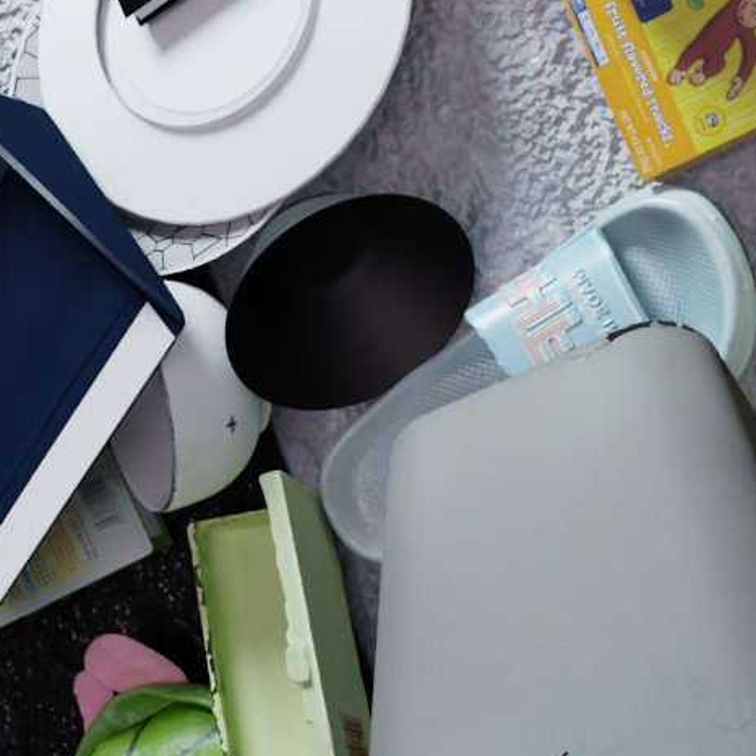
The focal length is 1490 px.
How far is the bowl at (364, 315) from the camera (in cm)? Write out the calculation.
Opposite edges: (228, 304), (470, 304)
Actual size ≈ 11.4 cm
Size in the image = 470 − 228 = 242 px
Depth = focal length × actual size ÷ size in the image = 1490 × 11.4 ÷ 242 = 70.2 cm
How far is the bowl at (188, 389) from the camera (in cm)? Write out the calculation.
Opposite edges: (221, 303), (149, 510)
Actual size ≈ 10.7 cm
Size in the image = √((221 − 149)² + (510 − 303)²) = 219 px
Depth = focal length × actual size ÷ size in the image = 1490 × 10.7 ÷ 219 = 72.8 cm
